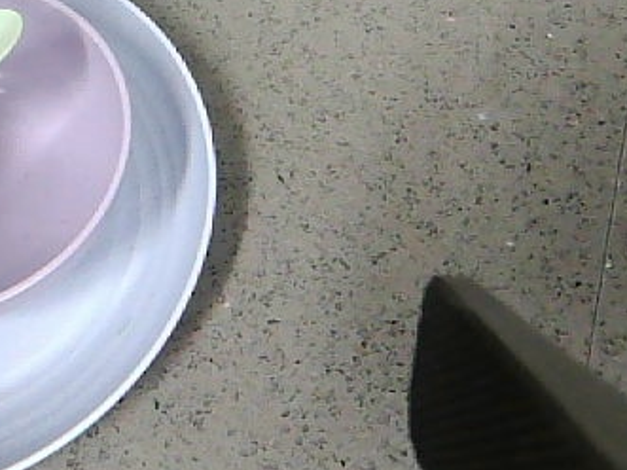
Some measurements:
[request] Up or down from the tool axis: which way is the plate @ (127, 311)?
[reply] down
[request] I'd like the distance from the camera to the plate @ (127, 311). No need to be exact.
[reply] 34cm
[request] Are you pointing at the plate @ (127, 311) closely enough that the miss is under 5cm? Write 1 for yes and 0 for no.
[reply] 0
